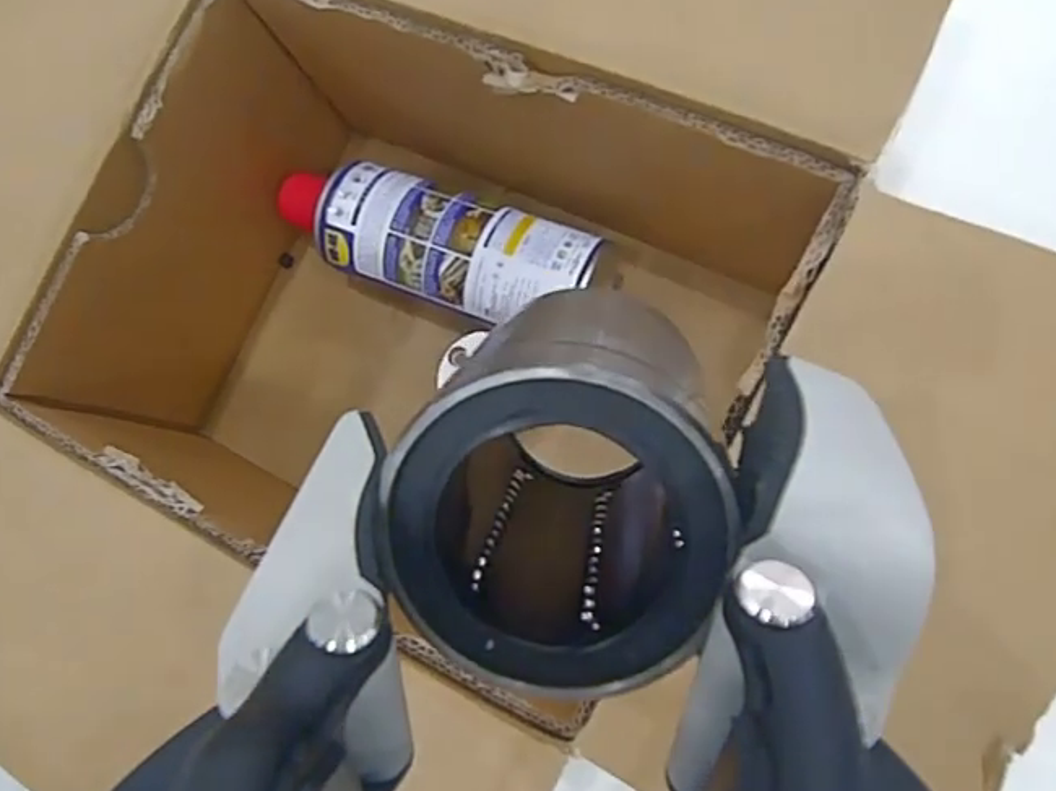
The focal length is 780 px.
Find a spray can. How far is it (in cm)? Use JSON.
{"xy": [379, 223], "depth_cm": 41.8}
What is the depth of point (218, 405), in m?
0.49
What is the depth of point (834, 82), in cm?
28.0
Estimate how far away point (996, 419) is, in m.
0.26
